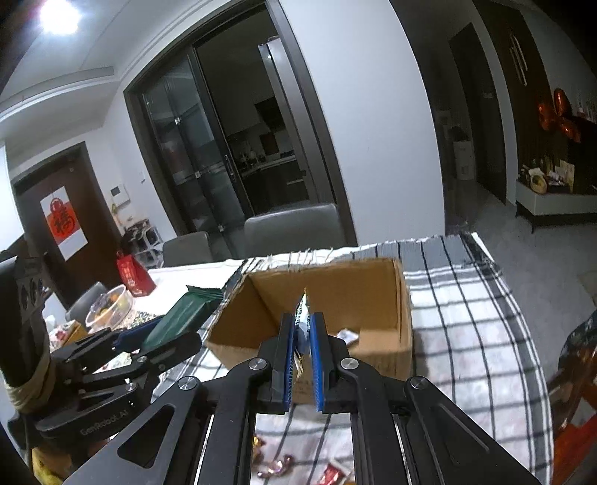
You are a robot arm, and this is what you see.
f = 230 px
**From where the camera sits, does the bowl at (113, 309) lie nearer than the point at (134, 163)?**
yes

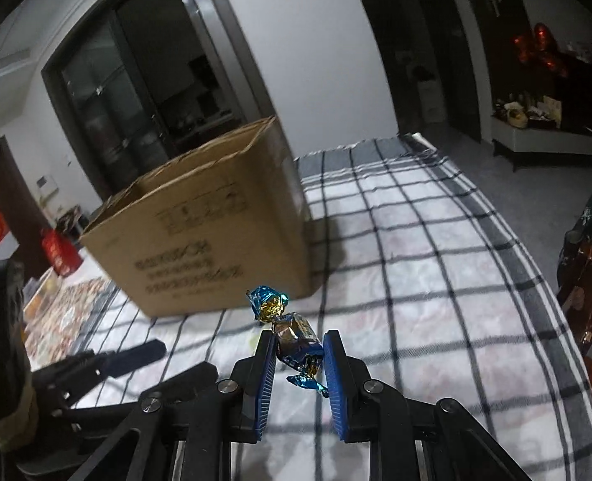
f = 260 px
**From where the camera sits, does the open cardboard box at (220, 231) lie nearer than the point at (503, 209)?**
yes

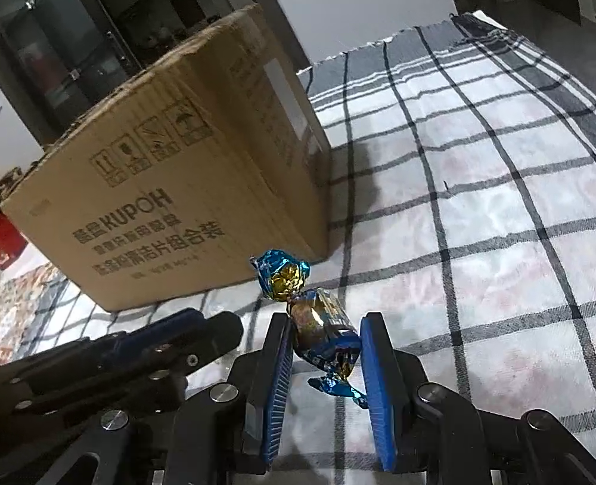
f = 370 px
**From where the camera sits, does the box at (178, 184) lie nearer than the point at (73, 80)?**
yes

